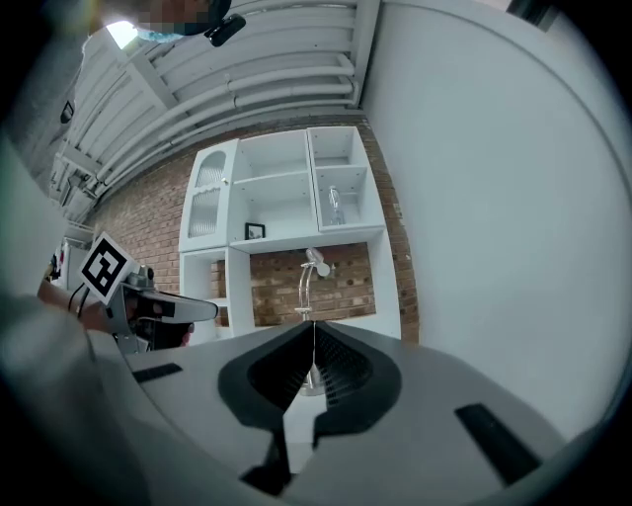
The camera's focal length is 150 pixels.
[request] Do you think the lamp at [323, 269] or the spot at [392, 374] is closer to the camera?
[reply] It's the spot at [392, 374].
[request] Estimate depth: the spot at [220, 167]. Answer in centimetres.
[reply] The depth is 65.9cm.
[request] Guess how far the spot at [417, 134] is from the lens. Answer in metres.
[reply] It's 0.606m away.
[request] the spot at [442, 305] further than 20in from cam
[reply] yes
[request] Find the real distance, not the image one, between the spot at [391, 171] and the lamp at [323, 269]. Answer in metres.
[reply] Estimated: 0.942m.
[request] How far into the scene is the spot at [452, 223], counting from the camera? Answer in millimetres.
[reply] Depth: 529mm.
